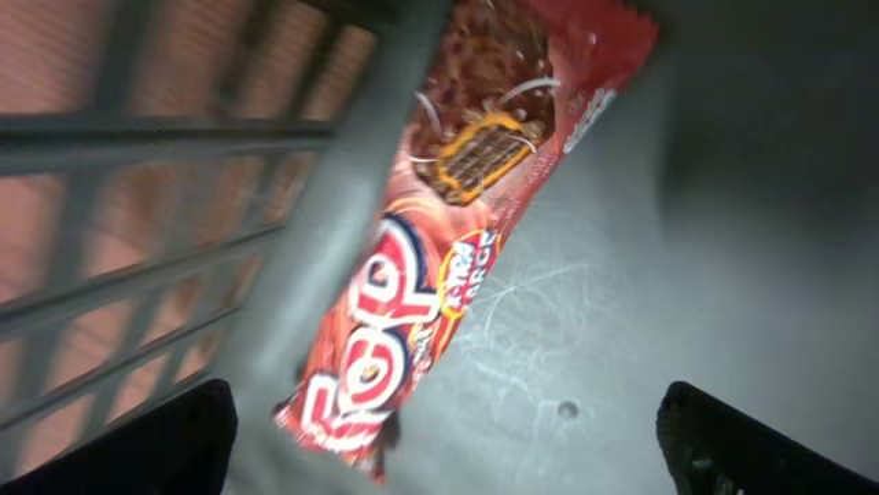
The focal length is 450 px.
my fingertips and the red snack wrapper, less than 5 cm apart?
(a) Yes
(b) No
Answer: b
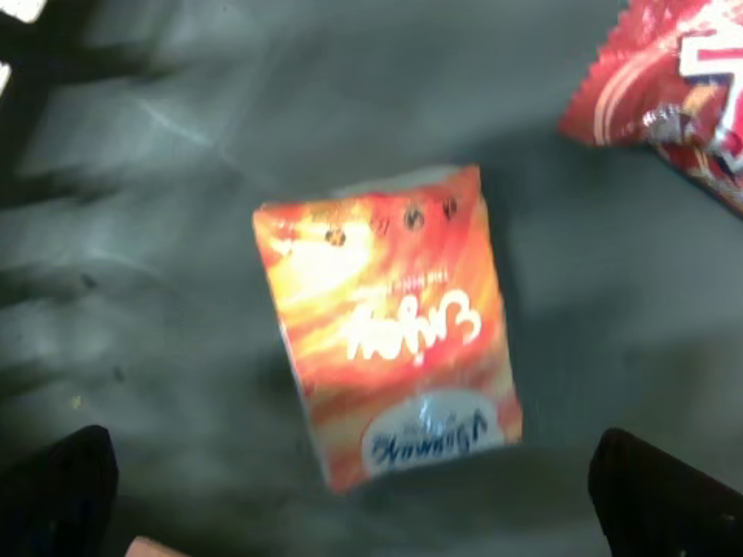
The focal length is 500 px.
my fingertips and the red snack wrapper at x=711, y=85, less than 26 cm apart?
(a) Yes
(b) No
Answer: a
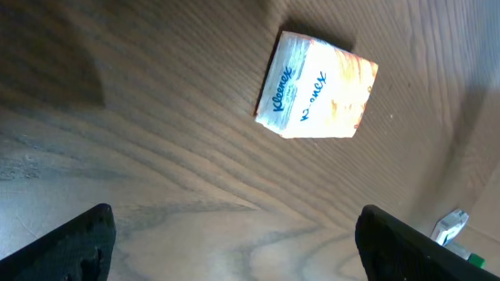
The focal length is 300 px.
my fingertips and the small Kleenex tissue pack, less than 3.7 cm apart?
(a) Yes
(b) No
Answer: b
